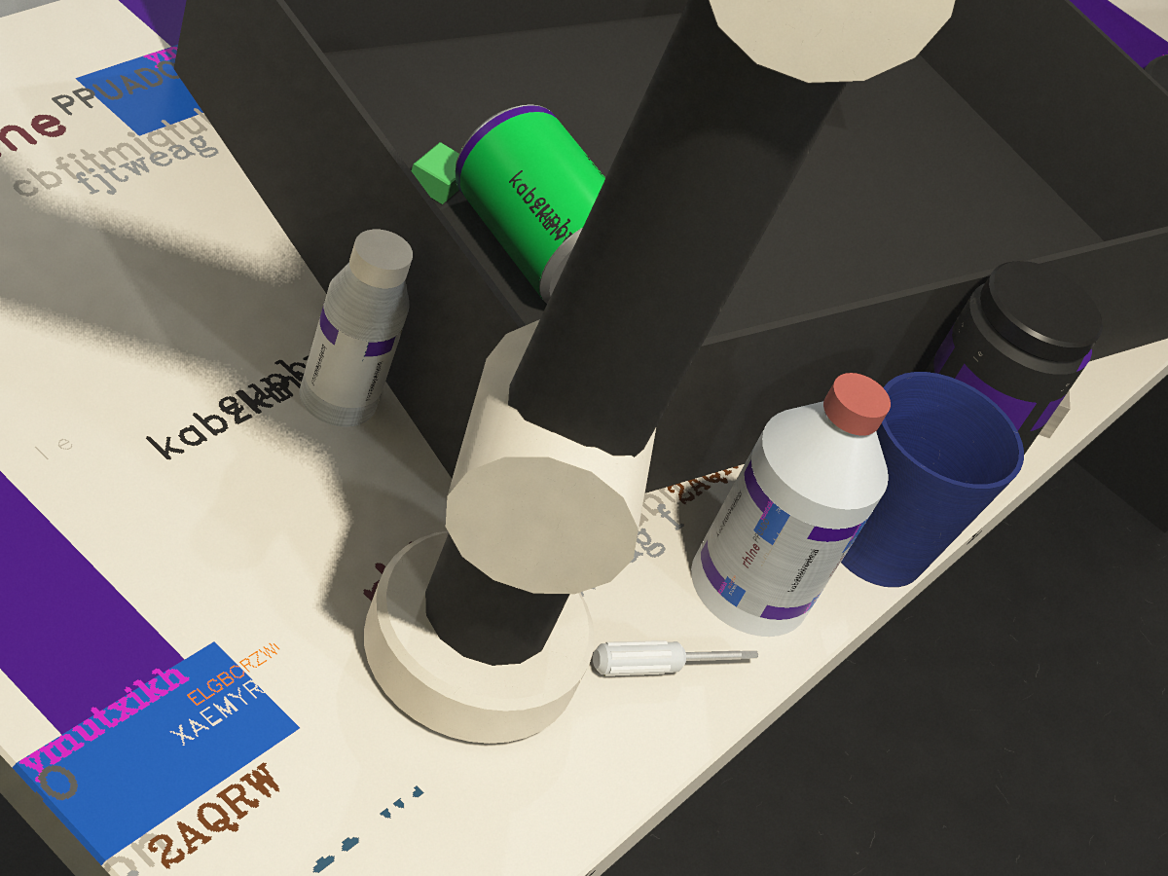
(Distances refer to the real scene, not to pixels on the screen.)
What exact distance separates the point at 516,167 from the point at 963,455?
0.307 metres

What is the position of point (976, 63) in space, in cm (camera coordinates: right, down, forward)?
(29.9, -28.5, 141.6)

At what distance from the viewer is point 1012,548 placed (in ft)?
8.005

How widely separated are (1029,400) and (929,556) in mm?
106

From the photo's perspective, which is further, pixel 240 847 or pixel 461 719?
pixel 461 719

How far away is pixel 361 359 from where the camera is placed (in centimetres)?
96.5

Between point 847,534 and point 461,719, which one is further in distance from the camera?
point 847,534

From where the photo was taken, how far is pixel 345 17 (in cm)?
120.8

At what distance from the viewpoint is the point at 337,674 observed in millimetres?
889

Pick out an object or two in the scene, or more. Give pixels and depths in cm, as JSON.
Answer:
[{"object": "can", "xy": [529, 189], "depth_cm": 108.6}, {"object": "bottle", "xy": [358, 331], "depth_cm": 95.1}]

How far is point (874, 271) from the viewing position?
124.3 cm

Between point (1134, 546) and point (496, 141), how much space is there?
5.427 feet

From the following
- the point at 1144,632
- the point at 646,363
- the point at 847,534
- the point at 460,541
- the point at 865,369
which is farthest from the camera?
the point at 1144,632

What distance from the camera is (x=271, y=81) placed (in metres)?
1.067

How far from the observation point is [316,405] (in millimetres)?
994

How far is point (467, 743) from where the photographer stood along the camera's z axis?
2.903 feet

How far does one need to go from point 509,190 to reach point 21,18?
1.090 ft

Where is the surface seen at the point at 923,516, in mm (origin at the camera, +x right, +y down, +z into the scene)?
(181, 42, 990)
